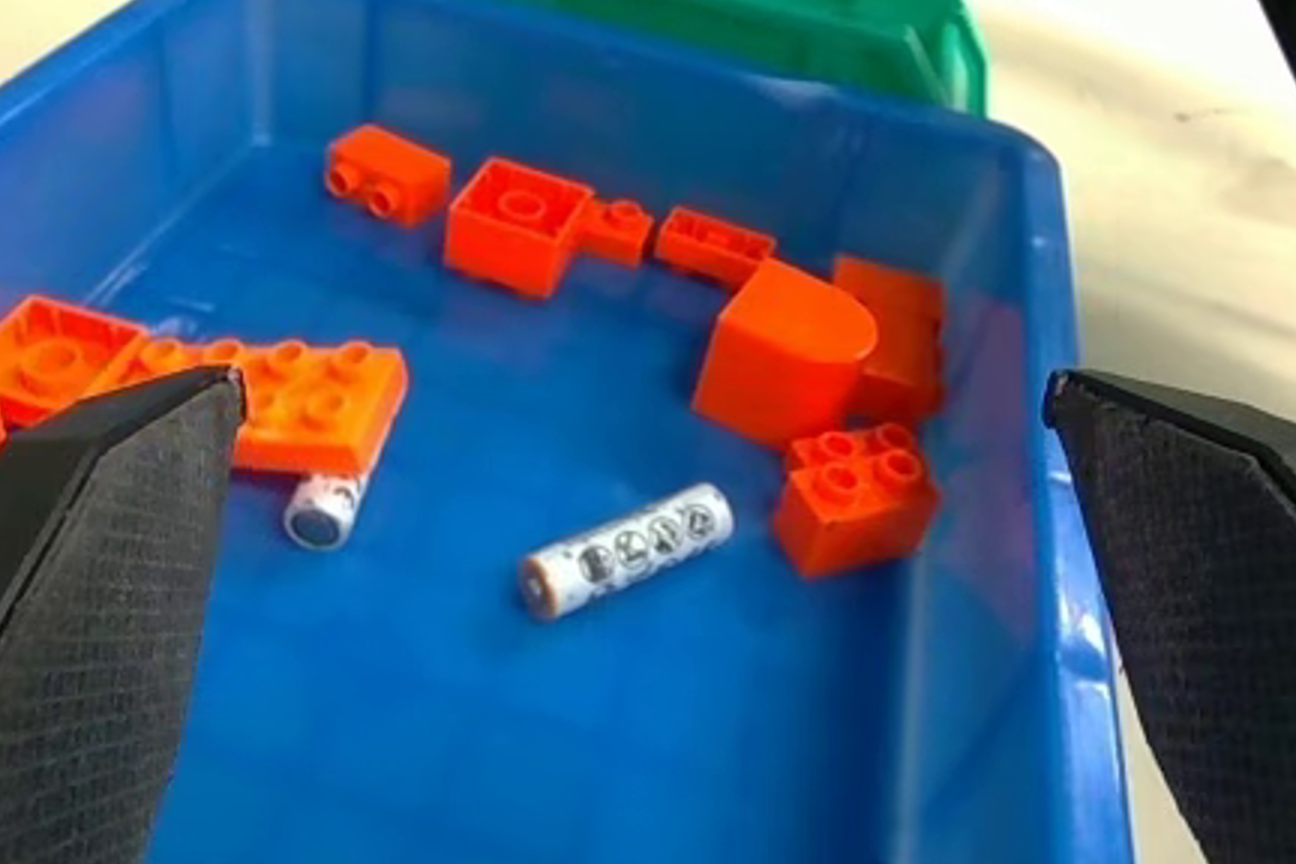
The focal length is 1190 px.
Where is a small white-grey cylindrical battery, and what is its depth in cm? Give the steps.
Pixel: (589, 565)
Endpoints: (522, 595), (727, 504)
Span in the image = sqrt((727 - 522)**2 + (595 - 504)**2) = 224 px
Physical span ~ 4.8 cm
Depth = focal length * physical span / span in the image = 1190 * 4.8 / 224 = 25.5 cm
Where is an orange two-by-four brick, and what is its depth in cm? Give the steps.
Pixel: (391, 175)
Endpoints: (370, 210), (403, 139)
Span in the image = sqrt((403 - 370)**2 + (210 - 139)**2) = 78 px
Physical span ~ 2.3 cm
Depth = focal length * physical span / span in the image = 1190 * 2.3 / 78 = 35.1 cm
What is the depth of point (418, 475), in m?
0.26
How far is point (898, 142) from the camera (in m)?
0.31
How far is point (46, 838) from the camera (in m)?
0.06
